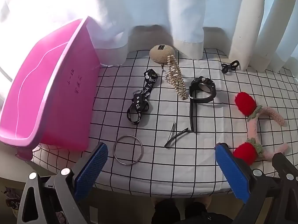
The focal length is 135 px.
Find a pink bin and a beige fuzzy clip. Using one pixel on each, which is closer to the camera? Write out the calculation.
Pink bin: at (47, 99), depth ≈ 14.7 cm
Beige fuzzy clip: at (161, 52), depth ≈ 36.7 cm
Depths: 14.7 < 36.7
Closer: pink bin
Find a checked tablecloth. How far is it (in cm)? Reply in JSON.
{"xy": [205, 156], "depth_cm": 27.3}
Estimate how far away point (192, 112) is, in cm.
31.0
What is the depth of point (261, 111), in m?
0.278
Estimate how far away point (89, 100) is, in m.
0.319
